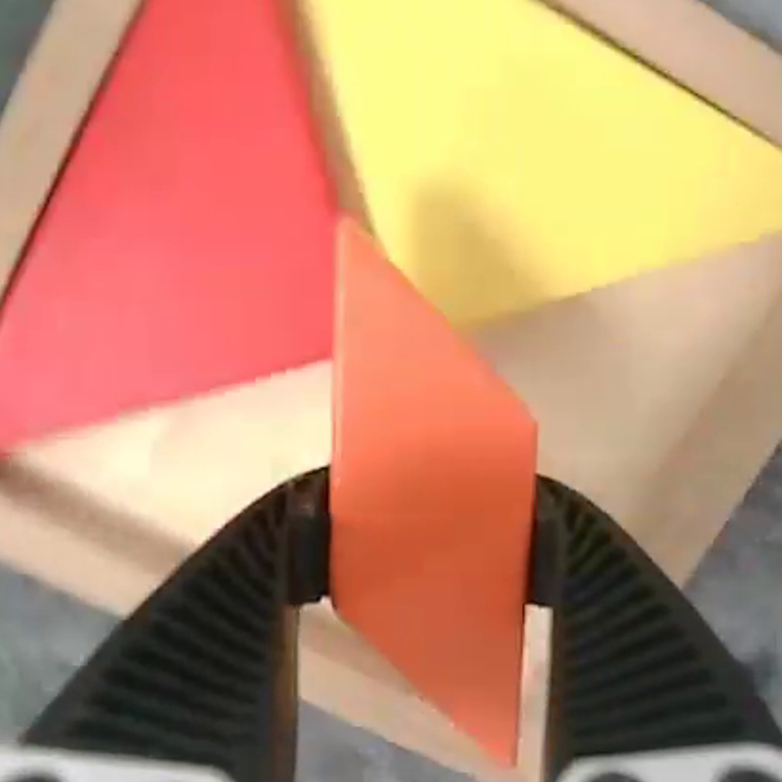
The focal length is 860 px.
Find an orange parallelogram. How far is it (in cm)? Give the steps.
Position in the image: (426, 473)
Edges: (330, 487), (534, 491)
Apparent size = sqrt((534 - 330)^2 + (491 - 487)^2) = 204 px
Real size: about 2.6 cm
Distance = focal length * real size / apparent size = 860 * 2.6 / 204 = 11.0 cm
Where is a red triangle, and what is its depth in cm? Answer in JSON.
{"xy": [168, 266], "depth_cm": 12.1}
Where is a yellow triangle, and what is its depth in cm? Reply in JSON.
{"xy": [512, 151], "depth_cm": 12.0}
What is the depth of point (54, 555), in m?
0.133
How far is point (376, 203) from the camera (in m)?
0.121
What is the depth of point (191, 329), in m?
0.124
